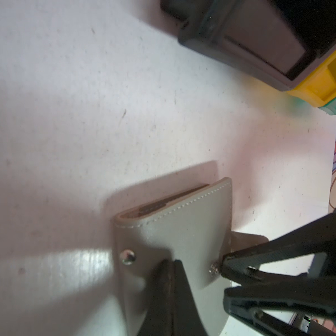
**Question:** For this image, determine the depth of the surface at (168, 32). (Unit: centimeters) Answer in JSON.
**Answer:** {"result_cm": 9.3}

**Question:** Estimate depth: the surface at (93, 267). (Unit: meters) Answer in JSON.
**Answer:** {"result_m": 0.084}

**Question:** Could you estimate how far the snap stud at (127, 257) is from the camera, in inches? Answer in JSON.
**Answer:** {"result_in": 3.3}

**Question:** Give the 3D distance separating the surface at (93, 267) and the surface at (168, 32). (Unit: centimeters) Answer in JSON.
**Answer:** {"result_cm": 11.0}

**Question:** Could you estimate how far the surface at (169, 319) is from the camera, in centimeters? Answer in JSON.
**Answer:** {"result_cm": 6.2}

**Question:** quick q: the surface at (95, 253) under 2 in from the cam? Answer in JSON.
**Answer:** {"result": false}

